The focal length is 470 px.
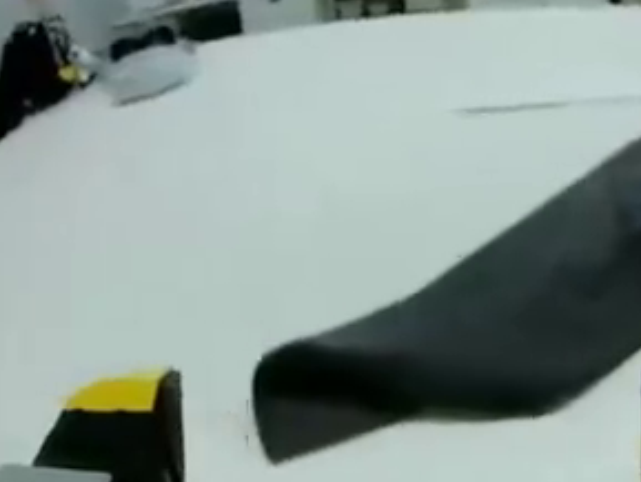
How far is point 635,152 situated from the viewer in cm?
34.5

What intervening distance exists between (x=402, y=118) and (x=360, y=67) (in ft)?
0.747

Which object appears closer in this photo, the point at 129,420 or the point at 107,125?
the point at 129,420

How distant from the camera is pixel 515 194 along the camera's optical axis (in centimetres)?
34.2

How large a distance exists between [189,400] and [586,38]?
0.813m

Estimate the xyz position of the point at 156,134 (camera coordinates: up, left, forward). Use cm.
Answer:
(13.7, 22.8, 60.5)

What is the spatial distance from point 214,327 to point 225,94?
49.5 cm

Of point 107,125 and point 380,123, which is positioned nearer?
point 380,123

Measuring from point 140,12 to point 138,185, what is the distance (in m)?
2.533

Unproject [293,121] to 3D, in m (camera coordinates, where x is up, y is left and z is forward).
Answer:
(0.140, 0.033, 0.544)

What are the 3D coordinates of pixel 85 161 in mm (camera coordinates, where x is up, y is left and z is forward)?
(96, 325, 580)

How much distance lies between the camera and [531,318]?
0.238 m

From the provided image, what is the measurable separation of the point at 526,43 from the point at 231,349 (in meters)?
0.691

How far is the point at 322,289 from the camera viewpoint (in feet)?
0.984

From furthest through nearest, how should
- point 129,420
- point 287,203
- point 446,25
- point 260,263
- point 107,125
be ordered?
point 446,25, point 107,125, point 287,203, point 260,263, point 129,420

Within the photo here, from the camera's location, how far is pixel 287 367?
0.236m

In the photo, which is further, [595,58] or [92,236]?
[595,58]

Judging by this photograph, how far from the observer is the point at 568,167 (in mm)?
357

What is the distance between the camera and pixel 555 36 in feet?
2.306

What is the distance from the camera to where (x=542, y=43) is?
66.9 centimetres

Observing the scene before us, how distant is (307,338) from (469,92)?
0.405 meters

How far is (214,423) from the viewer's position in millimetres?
231

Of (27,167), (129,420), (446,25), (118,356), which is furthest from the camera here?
(446,25)
